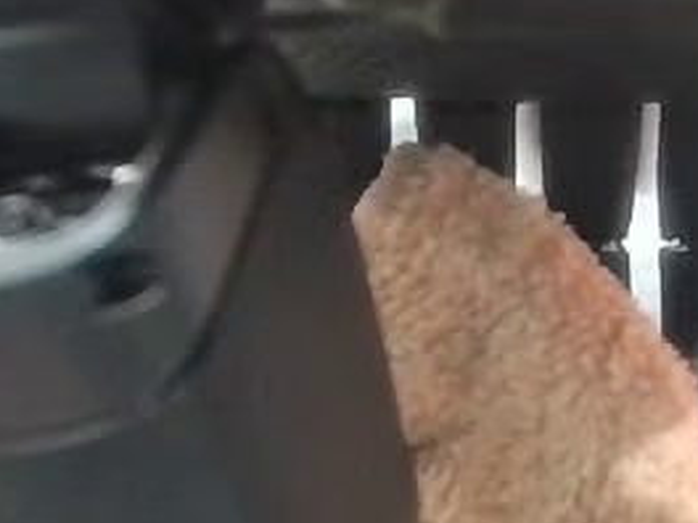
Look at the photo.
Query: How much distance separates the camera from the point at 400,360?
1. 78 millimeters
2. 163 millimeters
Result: 1
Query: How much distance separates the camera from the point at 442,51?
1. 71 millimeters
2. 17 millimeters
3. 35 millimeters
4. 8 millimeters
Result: 1
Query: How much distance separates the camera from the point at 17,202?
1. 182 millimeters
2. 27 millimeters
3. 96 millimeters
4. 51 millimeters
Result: 4
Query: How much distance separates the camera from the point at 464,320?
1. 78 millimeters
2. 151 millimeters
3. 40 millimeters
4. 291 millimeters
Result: 1
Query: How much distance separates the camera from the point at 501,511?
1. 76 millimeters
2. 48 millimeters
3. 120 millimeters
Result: 1
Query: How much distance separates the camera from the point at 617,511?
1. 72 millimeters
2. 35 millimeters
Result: 1
